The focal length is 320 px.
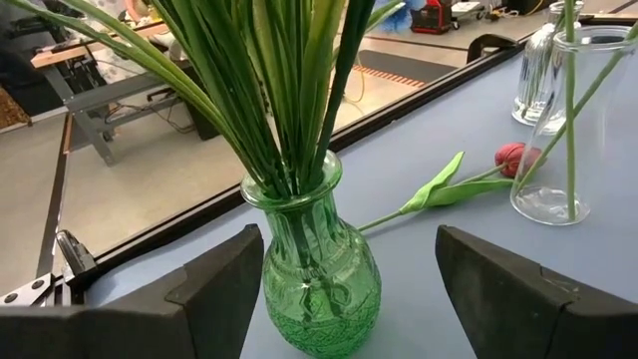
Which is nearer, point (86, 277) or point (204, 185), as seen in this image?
point (86, 277)

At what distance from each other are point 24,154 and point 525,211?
411.2 centimetres

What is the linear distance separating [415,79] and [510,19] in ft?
5.906

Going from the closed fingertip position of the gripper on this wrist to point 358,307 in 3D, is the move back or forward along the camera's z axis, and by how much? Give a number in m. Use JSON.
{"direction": "forward", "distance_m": 0.071}

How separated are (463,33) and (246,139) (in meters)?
4.044

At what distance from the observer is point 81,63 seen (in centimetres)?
234.3

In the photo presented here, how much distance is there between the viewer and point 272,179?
0.131 meters

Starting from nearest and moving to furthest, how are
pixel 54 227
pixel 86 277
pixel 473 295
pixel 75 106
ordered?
pixel 473 295 < pixel 86 277 < pixel 54 227 < pixel 75 106

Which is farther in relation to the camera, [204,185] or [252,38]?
[204,185]

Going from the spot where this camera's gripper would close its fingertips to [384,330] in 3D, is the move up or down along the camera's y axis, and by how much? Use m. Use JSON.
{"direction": "down", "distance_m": 0.083}

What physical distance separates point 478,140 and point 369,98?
7.591 ft

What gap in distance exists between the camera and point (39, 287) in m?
0.286

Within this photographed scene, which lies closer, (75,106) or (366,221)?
(366,221)

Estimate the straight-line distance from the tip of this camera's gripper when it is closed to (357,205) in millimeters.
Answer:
223

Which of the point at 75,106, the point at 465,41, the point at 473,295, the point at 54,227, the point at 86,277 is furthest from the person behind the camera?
the point at 465,41

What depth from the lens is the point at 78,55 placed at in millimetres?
2086

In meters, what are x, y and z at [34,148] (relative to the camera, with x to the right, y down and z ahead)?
(-2.821, -0.340, 3.131)

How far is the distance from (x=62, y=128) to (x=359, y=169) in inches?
166.05

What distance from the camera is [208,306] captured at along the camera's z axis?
6.7cm

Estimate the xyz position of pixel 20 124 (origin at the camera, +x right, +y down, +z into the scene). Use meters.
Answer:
(-3.503, -0.681, 3.711)

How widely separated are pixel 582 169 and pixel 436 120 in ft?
0.701

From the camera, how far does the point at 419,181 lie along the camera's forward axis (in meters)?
0.343

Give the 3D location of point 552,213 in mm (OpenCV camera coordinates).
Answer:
(195, 26, 269)

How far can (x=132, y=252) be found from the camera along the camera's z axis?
0.319m

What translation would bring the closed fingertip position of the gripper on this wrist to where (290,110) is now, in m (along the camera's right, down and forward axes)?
(-0.021, -0.044, 0.003)

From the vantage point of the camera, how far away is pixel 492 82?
1.658 ft

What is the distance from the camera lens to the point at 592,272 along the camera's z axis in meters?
0.227
